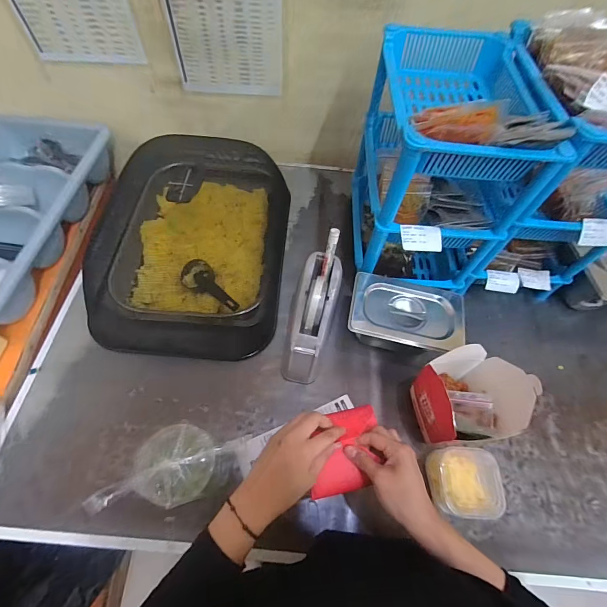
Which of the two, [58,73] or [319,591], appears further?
[58,73]

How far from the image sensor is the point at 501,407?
0.452 m

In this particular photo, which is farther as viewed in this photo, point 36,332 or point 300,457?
point 36,332

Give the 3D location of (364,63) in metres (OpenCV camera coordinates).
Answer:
(0.119, -0.467, 0.647)

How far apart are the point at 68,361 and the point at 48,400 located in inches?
2.52

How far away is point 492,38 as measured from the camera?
50.6 cm

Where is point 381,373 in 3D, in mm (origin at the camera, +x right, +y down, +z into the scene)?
(133, 119, 568)

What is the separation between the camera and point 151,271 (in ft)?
2.004

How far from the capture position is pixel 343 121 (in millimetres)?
748

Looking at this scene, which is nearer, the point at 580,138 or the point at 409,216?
the point at 580,138

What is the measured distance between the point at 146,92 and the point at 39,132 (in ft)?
1.080

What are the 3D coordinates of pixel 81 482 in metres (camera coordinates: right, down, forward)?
(-0.305, 0.247, 0.458)

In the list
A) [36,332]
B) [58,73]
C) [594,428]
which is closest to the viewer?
[594,428]

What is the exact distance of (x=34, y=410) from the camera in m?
0.509

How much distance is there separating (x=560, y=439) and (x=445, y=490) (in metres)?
0.241

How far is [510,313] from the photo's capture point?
2.100ft

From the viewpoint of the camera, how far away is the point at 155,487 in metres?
0.379

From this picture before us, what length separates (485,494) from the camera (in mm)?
433

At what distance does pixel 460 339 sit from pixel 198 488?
0.411 m

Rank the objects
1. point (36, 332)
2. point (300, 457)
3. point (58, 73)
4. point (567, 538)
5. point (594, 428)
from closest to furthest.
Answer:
point (300, 457) < point (567, 538) < point (594, 428) < point (36, 332) < point (58, 73)

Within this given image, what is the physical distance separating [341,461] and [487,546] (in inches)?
10.17

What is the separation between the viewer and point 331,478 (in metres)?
0.383

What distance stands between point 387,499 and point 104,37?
876 millimetres
